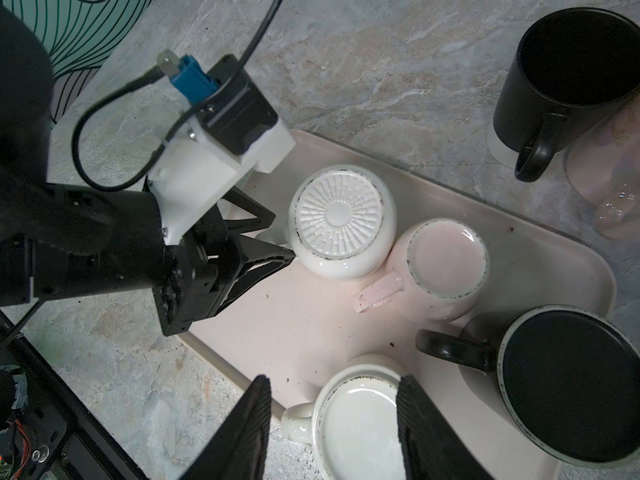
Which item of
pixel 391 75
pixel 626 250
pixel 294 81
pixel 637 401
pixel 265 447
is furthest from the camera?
pixel 294 81

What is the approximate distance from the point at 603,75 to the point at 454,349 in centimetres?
25.0

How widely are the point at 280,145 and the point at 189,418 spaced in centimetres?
29.0

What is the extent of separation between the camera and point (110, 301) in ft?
1.17

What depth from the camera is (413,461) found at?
80 millimetres

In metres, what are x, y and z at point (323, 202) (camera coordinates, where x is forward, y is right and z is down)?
(0.224, 0.004, -0.029)

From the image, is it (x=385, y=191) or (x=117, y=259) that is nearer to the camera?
(x=117, y=259)

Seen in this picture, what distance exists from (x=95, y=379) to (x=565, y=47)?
0.58 m

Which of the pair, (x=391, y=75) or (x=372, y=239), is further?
(x=391, y=75)

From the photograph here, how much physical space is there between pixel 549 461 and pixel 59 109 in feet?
2.67

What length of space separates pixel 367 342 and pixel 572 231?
225 millimetres

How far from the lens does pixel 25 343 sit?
36.5 cm

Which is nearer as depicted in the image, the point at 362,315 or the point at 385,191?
the point at 385,191

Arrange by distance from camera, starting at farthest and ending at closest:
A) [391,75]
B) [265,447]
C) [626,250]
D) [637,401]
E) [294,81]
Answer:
[294,81] → [391,75] → [626,250] → [637,401] → [265,447]

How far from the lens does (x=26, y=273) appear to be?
12.5 centimetres

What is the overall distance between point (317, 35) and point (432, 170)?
0.26 meters

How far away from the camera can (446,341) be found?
0.19m

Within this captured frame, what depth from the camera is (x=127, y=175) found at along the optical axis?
406 millimetres

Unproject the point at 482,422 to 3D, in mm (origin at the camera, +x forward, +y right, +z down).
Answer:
(230, 141, 148)

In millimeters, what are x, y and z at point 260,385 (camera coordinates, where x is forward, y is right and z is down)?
(82, -17, 41)

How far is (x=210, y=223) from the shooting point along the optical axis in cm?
17.0

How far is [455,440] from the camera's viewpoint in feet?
0.19

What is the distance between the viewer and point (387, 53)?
0.36 metres
